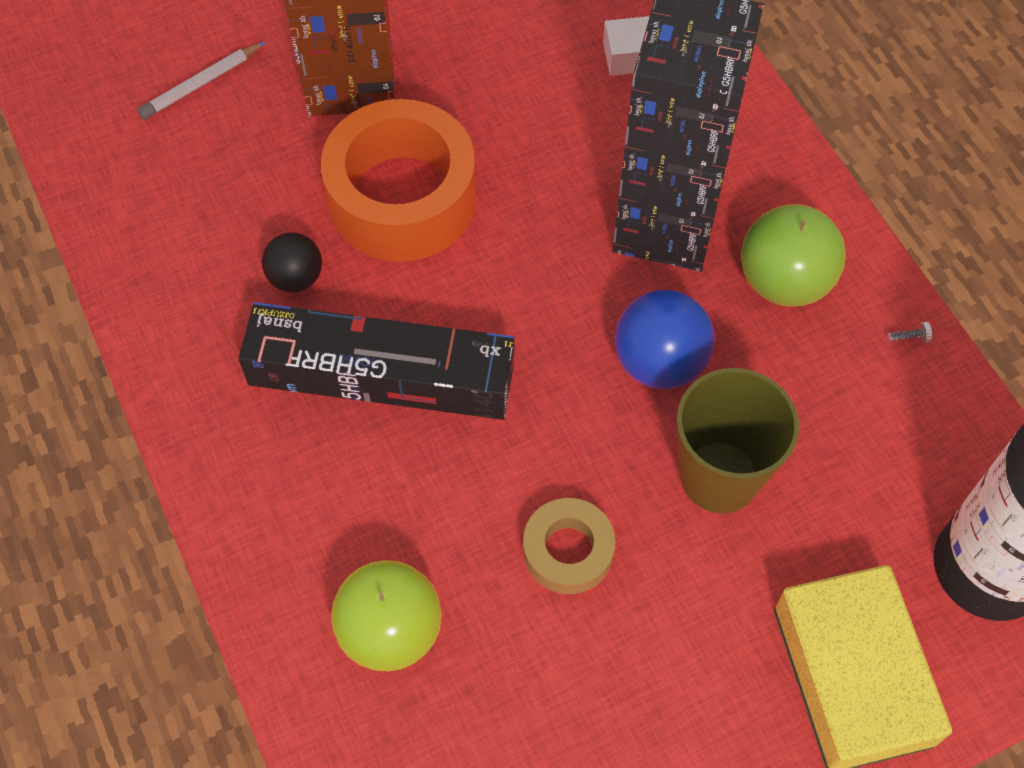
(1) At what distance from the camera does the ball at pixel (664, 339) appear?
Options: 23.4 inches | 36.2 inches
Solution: 36.2 inches
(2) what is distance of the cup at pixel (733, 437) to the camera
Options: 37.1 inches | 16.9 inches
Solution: 37.1 inches
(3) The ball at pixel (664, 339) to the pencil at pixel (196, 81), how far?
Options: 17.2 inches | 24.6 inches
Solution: 17.2 inches
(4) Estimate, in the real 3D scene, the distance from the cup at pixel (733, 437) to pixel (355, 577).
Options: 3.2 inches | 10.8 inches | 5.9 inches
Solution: 10.8 inches
